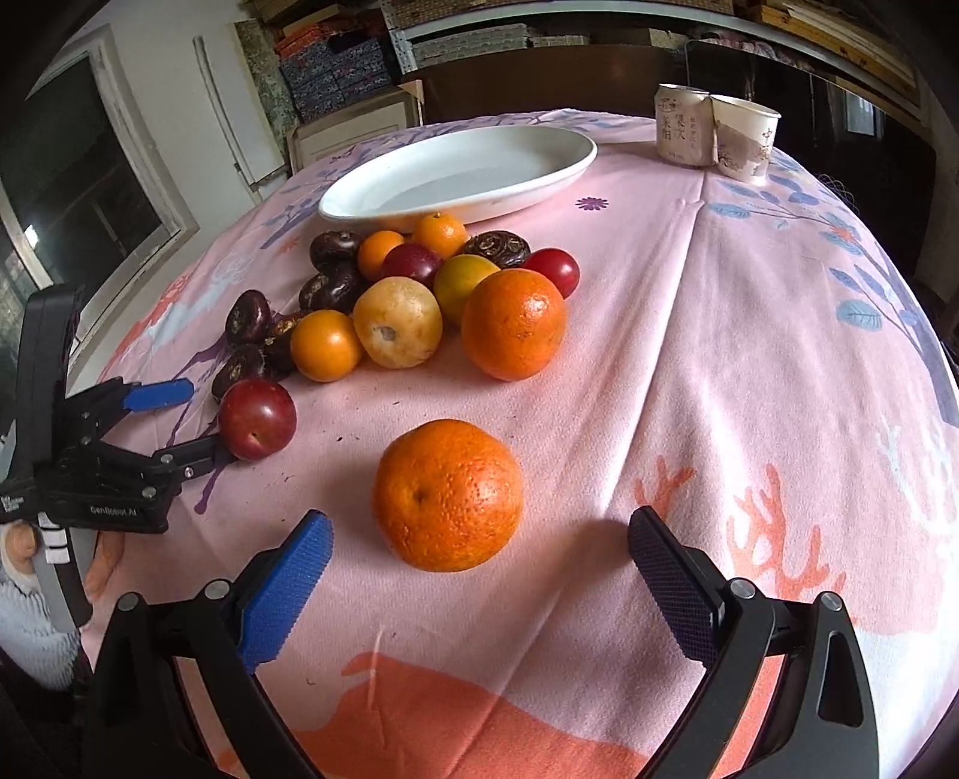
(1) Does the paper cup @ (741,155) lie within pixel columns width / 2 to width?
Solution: yes
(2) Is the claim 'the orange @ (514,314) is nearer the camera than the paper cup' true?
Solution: yes
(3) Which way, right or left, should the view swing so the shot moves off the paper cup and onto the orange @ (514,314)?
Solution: left
